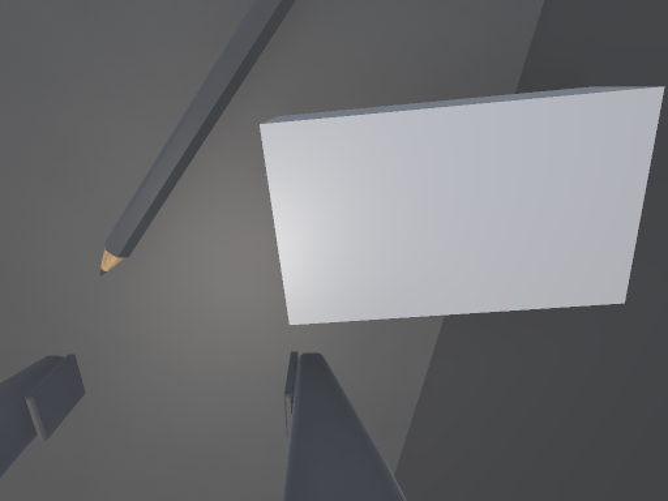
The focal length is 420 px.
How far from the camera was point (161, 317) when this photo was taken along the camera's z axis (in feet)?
0.464

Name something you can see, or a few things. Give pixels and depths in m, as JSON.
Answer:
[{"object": "pencil", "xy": [195, 125], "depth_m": 0.111}, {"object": "block", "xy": [461, 202], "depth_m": 0.097}]

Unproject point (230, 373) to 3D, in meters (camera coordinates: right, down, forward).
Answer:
(-0.037, 0.044, 0.149)

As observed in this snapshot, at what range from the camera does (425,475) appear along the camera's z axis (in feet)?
0.547

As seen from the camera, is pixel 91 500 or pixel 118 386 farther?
pixel 91 500

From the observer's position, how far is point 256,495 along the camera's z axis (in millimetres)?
171

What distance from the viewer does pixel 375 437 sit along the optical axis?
158mm

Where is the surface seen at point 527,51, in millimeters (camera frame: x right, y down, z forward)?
(51, -52, 109)

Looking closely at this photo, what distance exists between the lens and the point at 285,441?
0.526ft

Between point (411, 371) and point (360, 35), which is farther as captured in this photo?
point (411, 371)

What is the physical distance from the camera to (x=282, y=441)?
0.526 ft

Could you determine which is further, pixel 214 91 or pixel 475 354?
pixel 475 354

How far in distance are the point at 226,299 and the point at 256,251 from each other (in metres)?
0.021

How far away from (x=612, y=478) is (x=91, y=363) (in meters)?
0.204

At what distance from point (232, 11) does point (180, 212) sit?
2.28 inches

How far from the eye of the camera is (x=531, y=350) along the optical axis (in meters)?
0.144

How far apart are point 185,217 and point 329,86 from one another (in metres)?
0.058

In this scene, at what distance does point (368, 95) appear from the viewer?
4.49 inches
